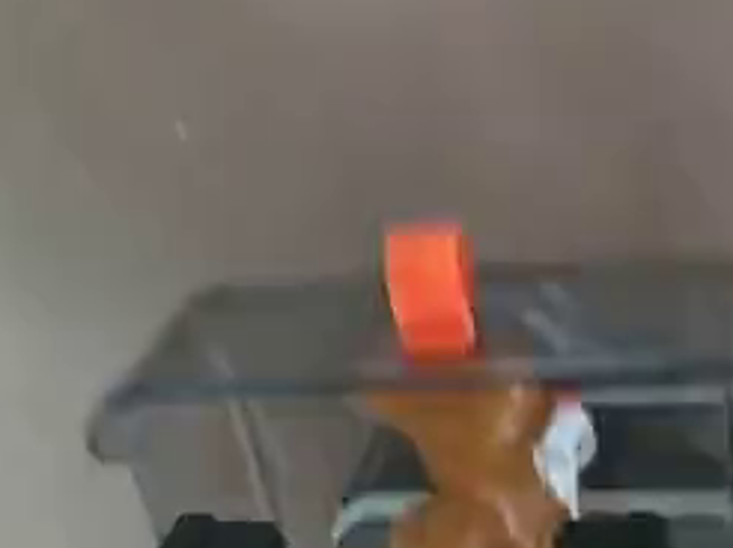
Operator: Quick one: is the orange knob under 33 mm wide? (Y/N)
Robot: Y.
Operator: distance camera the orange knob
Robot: 210 mm.
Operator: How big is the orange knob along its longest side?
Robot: 27 mm.
